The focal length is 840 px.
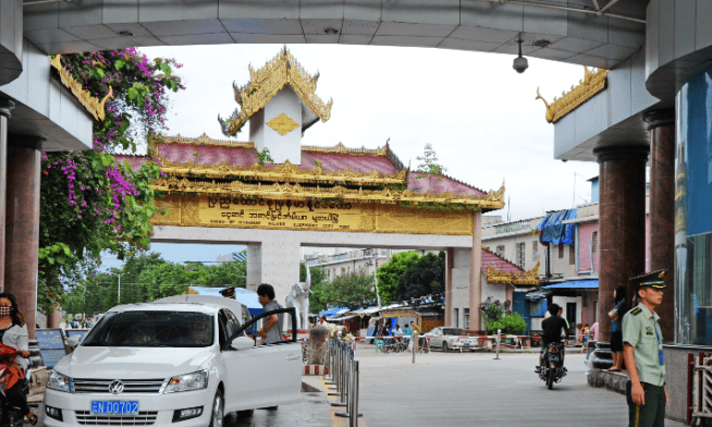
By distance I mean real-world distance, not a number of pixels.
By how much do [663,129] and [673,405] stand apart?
4.30 meters

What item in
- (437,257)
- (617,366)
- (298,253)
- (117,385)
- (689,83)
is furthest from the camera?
(437,257)

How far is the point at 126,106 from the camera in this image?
59.6 feet

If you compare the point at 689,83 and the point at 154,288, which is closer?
the point at 689,83

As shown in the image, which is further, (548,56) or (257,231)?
(257,231)

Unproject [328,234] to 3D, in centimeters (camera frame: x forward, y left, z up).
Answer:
(3073, 102, -78)

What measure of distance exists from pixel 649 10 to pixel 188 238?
21330 millimetres

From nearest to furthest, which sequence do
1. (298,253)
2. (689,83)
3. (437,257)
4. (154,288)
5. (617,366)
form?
(689,83) → (617,366) → (298,253) → (437,257) → (154,288)

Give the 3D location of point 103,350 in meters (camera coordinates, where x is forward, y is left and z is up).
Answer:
(8.85, 2.67, -1.45)

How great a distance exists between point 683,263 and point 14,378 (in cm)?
797

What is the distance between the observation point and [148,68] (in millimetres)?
17609

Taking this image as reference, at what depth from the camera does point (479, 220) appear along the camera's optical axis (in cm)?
3291

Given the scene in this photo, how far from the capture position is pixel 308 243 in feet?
101

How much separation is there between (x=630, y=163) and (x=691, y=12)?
6.57 m

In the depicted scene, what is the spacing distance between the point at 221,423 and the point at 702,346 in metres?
5.70

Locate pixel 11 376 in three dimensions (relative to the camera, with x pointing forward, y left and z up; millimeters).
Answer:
(9008, 3711, -1753)

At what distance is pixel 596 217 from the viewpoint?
41.2 metres

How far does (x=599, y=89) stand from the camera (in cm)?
1432

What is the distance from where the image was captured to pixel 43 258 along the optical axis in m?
15.7

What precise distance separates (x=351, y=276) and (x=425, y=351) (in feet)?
131

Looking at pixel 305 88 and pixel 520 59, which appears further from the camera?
pixel 305 88

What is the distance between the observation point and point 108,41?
1199 cm

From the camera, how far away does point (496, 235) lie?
53.0 metres
